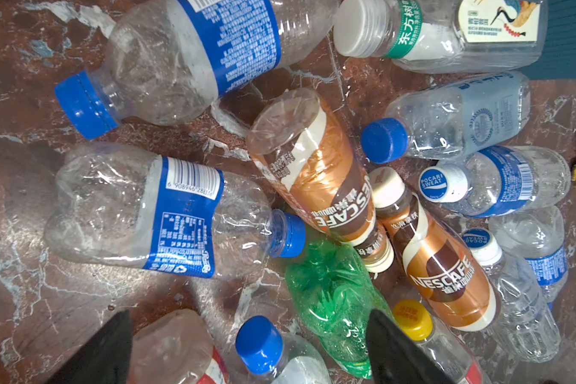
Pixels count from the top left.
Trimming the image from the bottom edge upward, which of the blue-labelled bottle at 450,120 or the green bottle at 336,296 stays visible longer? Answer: The blue-labelled bottle
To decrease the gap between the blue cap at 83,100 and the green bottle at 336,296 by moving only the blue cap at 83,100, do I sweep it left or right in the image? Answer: Right
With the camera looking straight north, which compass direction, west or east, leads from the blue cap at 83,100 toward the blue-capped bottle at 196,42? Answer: East
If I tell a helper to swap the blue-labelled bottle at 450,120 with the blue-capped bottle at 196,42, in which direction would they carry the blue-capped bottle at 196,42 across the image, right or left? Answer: Right
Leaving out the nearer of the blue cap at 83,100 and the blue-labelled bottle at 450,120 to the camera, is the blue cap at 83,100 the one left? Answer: No
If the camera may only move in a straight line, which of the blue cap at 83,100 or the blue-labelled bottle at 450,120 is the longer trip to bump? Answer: The blue-labelled bottle
